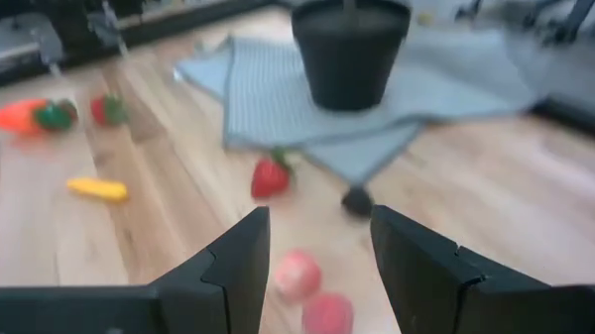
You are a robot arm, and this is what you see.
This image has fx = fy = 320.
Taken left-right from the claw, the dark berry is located 4.1 centimetres to the right.
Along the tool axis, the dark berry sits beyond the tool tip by 12.7 centimetres.
